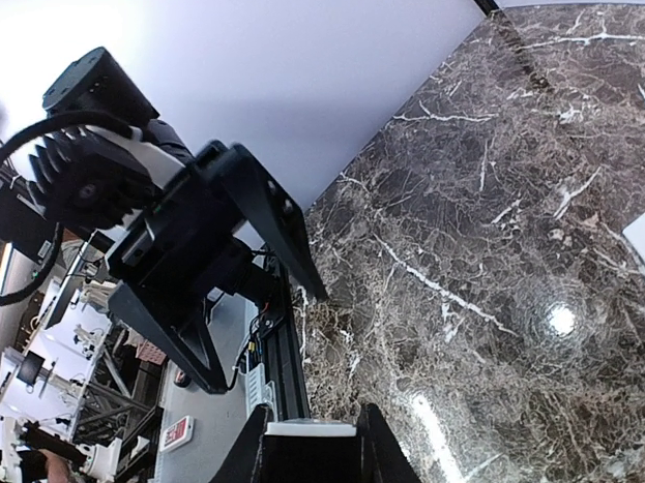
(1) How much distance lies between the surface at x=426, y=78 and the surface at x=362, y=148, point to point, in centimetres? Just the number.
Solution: 21.3
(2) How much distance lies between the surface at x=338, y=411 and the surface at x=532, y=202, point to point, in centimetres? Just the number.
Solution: 30.1
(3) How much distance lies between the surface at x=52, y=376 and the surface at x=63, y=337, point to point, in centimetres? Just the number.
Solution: 98.9
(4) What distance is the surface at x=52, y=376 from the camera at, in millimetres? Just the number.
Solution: 2372
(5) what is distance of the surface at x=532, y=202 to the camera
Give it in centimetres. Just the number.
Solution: 31.2
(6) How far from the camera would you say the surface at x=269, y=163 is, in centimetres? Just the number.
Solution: 74.0
